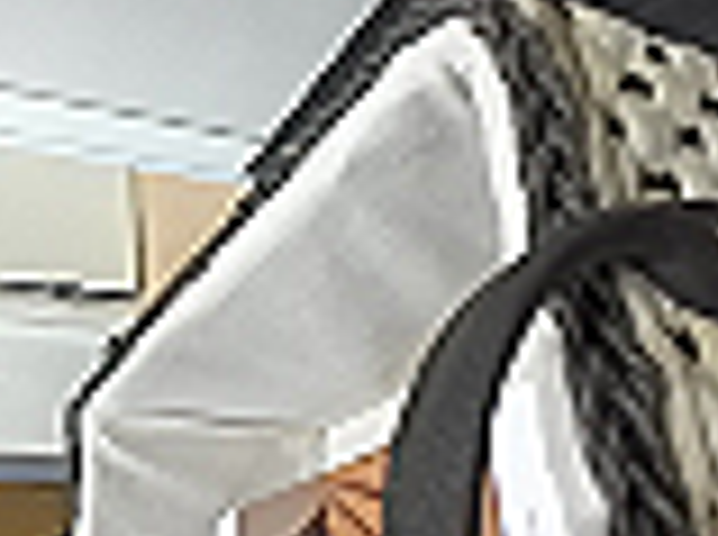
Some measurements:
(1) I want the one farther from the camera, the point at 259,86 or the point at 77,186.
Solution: The point at 77,186.
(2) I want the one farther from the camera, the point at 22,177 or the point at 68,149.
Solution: The point at 22,177.
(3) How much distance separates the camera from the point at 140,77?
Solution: 1.86 m.
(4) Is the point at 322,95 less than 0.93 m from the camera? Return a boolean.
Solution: False
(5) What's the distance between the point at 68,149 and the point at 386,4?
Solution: 0.91 m.
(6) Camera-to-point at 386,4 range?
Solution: 1.78 m.
